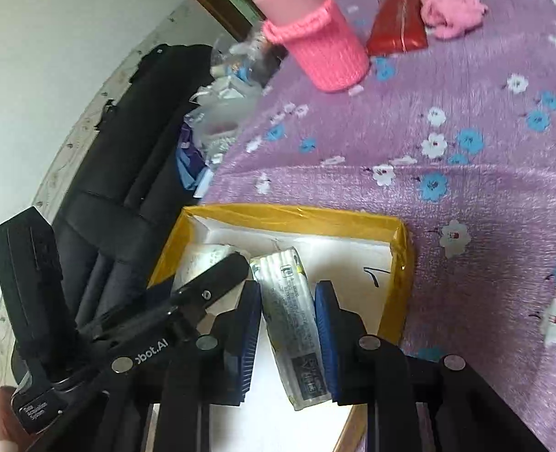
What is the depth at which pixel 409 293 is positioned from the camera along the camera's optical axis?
0.15 metres

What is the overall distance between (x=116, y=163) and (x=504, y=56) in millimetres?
1148

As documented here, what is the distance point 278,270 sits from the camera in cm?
12.6

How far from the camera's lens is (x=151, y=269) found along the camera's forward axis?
957 millimetres

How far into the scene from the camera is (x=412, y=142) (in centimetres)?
20.2

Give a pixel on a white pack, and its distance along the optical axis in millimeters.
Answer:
(294,319), 114 millimeters

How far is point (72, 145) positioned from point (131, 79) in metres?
0.40

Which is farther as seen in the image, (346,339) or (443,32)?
(443,32)

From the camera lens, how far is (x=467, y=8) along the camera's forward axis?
0.625 ft

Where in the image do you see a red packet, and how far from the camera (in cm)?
(397,25), 25.4 cm

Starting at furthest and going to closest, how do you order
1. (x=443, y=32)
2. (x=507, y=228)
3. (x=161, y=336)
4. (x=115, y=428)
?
(x=443, y=32)
(x=507, y=228)
(x=161, y=336)
(x=115, y=428)

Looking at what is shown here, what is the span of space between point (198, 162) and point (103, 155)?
39.3 cm

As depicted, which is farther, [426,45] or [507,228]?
[426,45]

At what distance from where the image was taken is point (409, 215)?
6.93 inches

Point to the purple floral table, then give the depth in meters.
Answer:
(485,200), 0.146 meters

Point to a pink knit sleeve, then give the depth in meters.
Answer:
[324,43], 0.238 meters

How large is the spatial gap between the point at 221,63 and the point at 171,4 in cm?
59.5

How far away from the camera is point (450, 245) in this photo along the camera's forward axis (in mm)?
152

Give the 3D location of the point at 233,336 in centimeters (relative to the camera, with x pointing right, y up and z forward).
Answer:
(-1.4, -3.4, 8.3)

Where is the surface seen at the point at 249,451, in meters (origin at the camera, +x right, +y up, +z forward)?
(-0.022, -0.168, 0.161)

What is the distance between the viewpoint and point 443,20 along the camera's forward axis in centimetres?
21.5
